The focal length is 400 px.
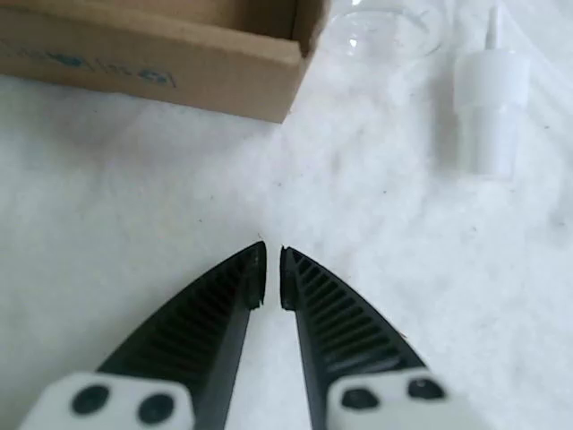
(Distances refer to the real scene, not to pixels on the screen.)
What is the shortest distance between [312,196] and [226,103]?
4.4cm

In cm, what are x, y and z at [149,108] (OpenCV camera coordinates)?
(-5.1, -3.7, 14.2)

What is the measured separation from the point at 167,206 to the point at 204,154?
0.022 metres

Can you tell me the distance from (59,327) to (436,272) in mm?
133

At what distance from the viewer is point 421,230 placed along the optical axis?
0.151m

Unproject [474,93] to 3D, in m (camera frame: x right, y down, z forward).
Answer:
(0.059, -0.040, 0.135)

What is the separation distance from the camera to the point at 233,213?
0.143 metres

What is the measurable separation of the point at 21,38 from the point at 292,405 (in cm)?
13.7

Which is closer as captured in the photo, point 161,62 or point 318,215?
point 161,62

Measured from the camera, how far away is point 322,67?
149 millimetres

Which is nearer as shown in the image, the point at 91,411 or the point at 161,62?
the point at 91,411

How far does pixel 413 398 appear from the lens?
76 millimetres

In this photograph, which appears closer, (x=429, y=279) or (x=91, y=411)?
(x=91, y=411)

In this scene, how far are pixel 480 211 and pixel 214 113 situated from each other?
0.105 meters

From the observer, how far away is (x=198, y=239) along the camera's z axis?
0.141 m

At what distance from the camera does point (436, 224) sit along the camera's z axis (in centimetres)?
15.1

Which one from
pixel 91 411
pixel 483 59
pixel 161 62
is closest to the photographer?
pixel 91 411

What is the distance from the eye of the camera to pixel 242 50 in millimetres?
91

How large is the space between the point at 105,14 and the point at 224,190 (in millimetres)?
67

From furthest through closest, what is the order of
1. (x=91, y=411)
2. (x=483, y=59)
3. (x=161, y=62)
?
(x=483, y=59), (x=161, y=62), (x=91, y=411)

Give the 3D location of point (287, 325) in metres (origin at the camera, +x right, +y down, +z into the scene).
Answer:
(-0.003, 0.039, 0.142)

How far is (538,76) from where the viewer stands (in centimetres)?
15.7

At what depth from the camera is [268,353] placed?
0.464ft
